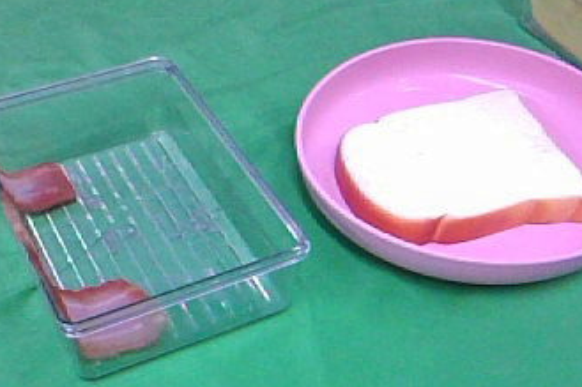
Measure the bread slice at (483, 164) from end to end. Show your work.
Actual size ≈ 13.2 cm
Endpoints: (341, 188), (561, 152)
Size in pixels = √((561 - 341)² + (188 - 152)²) = 223 px
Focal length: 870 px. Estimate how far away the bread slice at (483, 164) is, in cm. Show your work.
Distance from the camera = focal length × actual size / size in pixels = 870 × 13.2 / 223 = 51.5 cm
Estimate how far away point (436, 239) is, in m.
0.496
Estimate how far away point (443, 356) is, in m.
0.452
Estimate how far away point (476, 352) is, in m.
0.453
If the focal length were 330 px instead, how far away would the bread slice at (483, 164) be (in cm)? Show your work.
Distance from the camera = focal length × actual size / size in pixels = 330 × 13.2 / 223 = 19.5 cm
